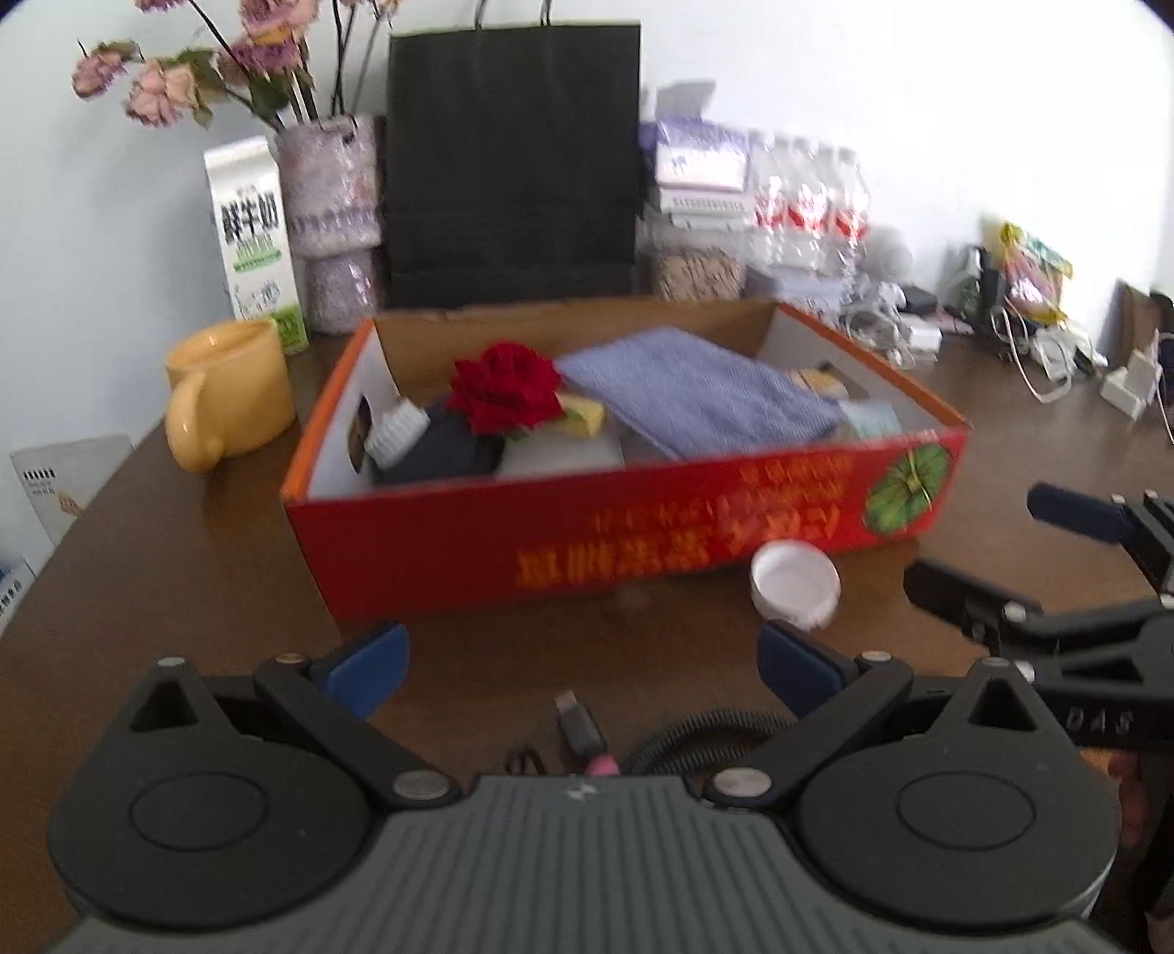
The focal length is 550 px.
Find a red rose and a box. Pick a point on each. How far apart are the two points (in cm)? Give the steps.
Red rose: at (503, 392), depth ≈ 25.7 cm
Box: at (446, 544), depth ≈ 20.8 cm
Gap in the image plane ≈ 7.0 cm
Depth gap = 25.7 - 20.8 = 4.9 cm
Total distance = √(gap in the image plane² + depth gap²) = √(7.0² + 4.9²) = 8.5 cm
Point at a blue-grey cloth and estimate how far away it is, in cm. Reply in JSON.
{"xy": [695, 398], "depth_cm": 28.4}
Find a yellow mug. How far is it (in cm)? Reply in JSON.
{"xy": [230, 405], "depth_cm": 32.4}
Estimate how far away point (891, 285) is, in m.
0.627
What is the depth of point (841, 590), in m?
0.249
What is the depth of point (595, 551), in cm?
22.7
